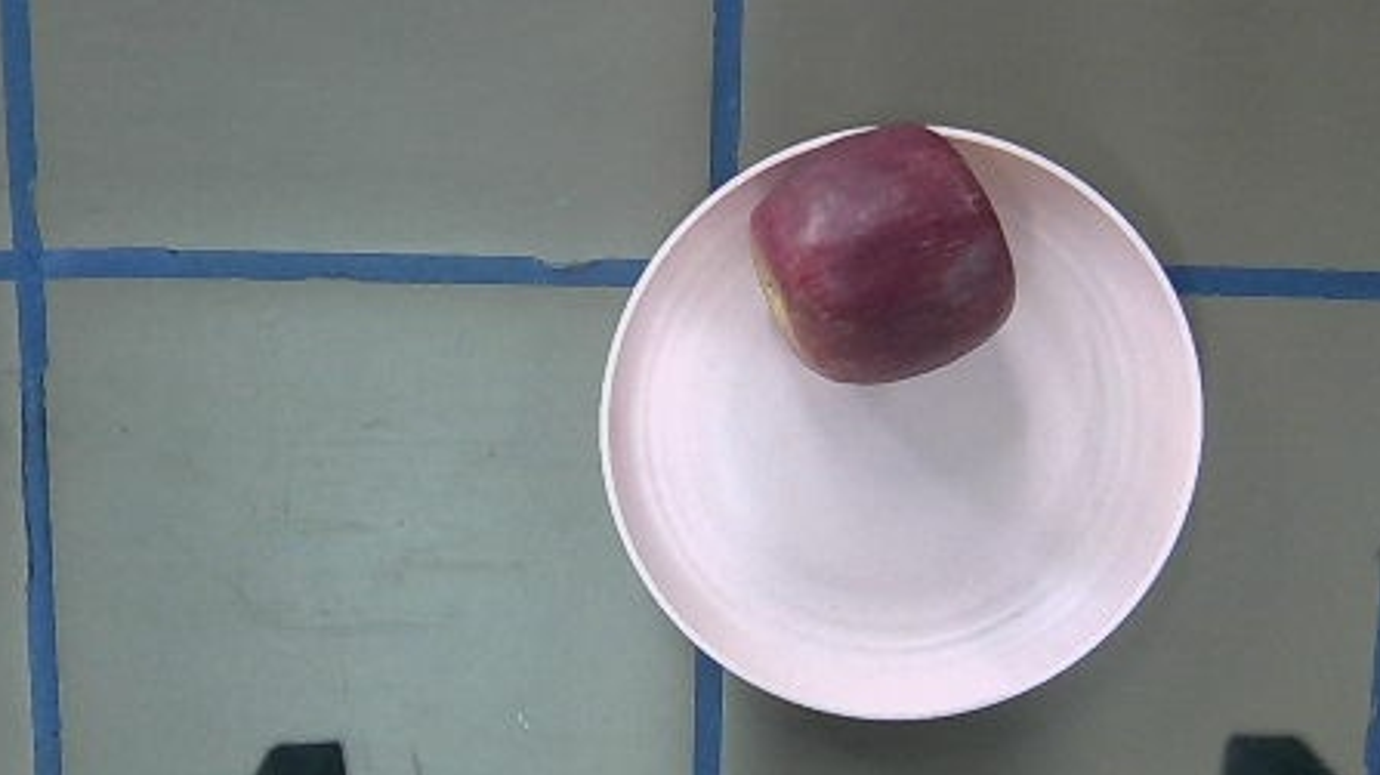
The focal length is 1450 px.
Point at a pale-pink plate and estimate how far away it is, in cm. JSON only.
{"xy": [909, 548], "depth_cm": 50.3}
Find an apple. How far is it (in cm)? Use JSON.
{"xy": [881, 248], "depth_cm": 41.5}
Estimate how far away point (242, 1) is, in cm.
48.5
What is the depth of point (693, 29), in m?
0.48
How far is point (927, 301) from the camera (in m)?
0.42
